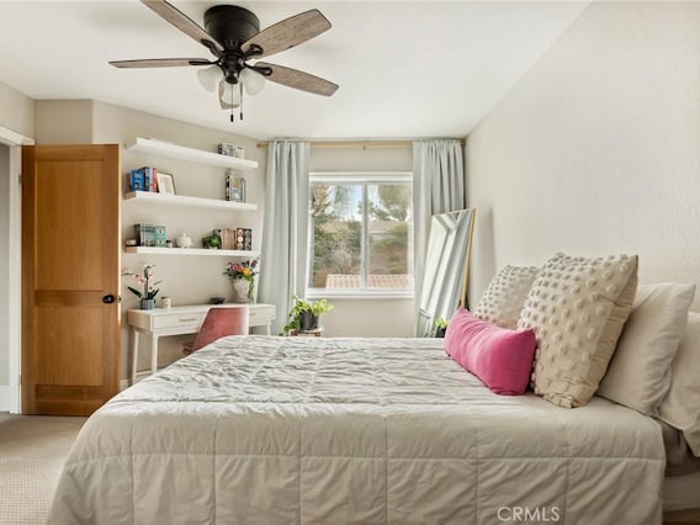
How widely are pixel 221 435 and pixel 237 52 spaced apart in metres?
1.89

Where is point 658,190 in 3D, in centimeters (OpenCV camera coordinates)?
(123, -29, 165)

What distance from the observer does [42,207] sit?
122 inches

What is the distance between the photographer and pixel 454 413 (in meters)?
1.26

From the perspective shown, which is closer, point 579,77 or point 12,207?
point 579,77

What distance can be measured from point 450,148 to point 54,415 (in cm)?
437

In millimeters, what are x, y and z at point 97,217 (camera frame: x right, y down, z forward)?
(-2007, -358, 3107)

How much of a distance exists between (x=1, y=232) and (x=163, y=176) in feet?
4.36

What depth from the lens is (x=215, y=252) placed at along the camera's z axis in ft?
12.7

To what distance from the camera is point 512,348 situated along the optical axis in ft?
4.84

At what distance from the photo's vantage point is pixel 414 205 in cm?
441

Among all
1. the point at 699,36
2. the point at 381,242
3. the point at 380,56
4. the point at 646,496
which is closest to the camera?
the point at 646,496

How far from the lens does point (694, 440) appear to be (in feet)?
3.83

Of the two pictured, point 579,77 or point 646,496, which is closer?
point 646,496

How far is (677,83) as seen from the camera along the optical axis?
5.12ft

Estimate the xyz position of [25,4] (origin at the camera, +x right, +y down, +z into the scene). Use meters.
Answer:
(-1.72, -1.36, 2.05)

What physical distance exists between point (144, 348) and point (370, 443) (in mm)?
3129

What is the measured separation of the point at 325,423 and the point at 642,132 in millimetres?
1737

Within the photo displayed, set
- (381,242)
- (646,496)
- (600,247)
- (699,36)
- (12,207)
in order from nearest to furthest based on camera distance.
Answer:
(646,496) < (699,36) < (600,247) < (12,207) < (381,242)

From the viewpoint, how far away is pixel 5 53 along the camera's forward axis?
2.52 m

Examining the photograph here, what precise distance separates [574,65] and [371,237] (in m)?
2.72

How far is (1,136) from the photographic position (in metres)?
2.89

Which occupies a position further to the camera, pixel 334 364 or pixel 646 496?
pixel 334 364
